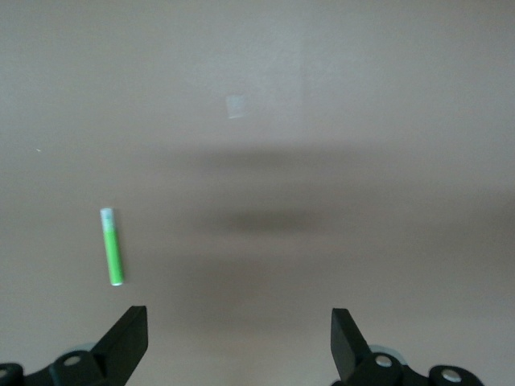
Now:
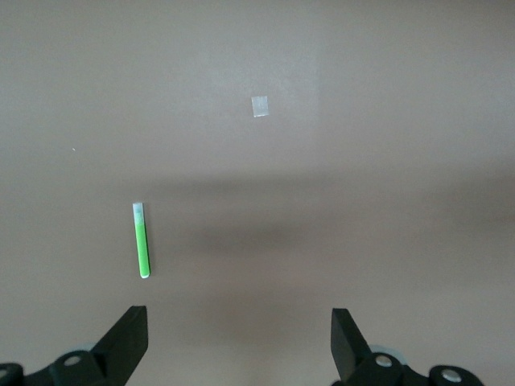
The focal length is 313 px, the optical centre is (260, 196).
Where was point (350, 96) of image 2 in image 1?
[339, 95]
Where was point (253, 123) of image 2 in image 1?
[227, 125]
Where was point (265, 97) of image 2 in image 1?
[241, 96]
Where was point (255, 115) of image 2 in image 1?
[230, 116]
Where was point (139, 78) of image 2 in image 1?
[103, 74]
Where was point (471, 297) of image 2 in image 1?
[474, 323]
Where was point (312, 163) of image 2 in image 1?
[294, 171]
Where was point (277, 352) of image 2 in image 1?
[256, 366]
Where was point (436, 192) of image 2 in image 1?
[437, 207]
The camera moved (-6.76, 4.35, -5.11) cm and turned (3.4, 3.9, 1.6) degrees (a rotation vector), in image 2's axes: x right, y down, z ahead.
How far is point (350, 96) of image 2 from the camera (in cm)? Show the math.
Same point in image 1: (339, 95)
Lens distortion: small
Corrected for the turn = (339, 95) rotated by (-3.4, -3.9, -1.6) degrees = (313, 115)
Disparity in x = 313 − 350 = -37 px
Pixels from centre = 313 − 260 = 53 px
Depth = (focal length × move right − pixels from centre × move ahead) ÷ disparity = (313 × (-6.76) − 53 × (-5.11)) ÷ (-37) = (-2115.88 − (-270.83)) ÷ (-37) = -1845.05 ÷ (-37) = 49.9 cm
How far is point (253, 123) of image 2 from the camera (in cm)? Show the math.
Same point in image 1: (227, 125)
Lens distortion: small
Corrected for the turn = (227, 125) rotated by (-3.4, -3.9, -1.6) degrees = (204, 145)
Disparity in x = 204 − 253 = -49 px
Pixels from centre = 204 − 260 = -56 px
Depth = (focal length × move right − pixels from centre × move ahead) ÷ disparity = (313 × (-6.76) − (-56) × (-5.11)) ÷ (-49) = (-2115.88 − 286.16) ÷ (-49) = -2402.04 ÷ (-49) = 49.0 cm
